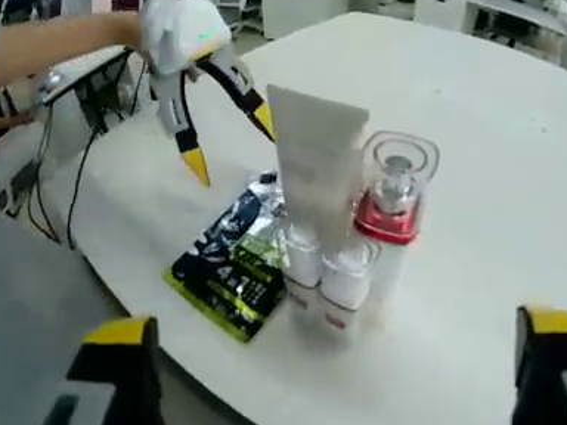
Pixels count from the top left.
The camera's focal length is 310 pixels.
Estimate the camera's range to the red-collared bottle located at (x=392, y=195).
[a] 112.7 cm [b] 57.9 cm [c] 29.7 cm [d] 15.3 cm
[d] 15.3 cm
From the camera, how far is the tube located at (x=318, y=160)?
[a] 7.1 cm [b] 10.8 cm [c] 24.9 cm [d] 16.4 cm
[d] 16.4 cm
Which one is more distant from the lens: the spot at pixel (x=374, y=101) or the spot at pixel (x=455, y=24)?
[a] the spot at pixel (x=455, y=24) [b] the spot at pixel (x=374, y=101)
[a] the spot at pixel (x=455, y=24)
